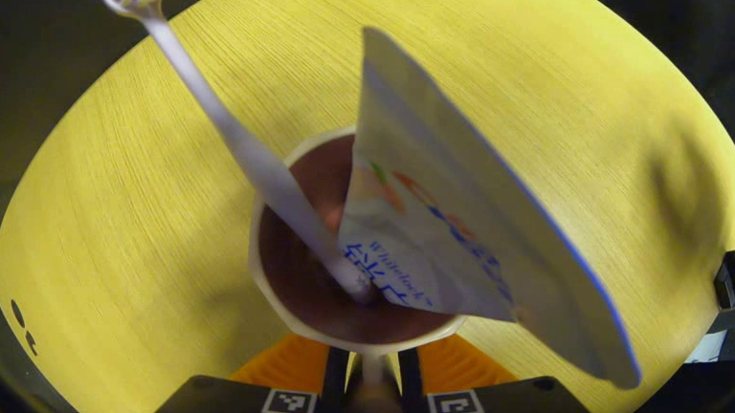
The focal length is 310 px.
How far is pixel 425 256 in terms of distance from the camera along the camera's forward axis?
65 mm

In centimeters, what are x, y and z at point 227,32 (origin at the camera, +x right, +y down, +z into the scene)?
(-14.6, -19.7, 24.1)

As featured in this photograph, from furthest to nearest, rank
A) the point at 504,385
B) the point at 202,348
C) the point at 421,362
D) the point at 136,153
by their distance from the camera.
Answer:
the point at 136,153 > the point at 202,348 > the point at 421,362 > the point at 504,385

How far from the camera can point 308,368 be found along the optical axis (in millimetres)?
87

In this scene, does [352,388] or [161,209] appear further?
[161,209]

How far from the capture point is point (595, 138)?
203 millimetres

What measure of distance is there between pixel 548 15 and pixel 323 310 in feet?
1.203

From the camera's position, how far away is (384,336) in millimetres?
90

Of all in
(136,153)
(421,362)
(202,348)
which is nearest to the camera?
(421,362)

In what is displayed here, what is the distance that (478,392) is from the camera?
6.6 cm

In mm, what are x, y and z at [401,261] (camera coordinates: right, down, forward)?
(8, 15, 71)

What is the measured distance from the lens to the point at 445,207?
0.174 ft

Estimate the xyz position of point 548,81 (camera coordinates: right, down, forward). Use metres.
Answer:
(0.159, -0.121, 0.214)

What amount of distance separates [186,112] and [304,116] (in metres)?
0.115

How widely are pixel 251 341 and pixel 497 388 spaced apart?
18.3 cm

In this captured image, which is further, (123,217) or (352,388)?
(123,217)

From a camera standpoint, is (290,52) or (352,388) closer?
(352,388)

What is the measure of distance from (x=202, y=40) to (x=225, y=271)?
259 millimetres

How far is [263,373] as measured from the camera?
83mm

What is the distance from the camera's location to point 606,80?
212mm

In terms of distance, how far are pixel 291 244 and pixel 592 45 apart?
14.12 inches

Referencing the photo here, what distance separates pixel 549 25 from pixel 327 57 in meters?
0.236

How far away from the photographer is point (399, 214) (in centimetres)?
6.4
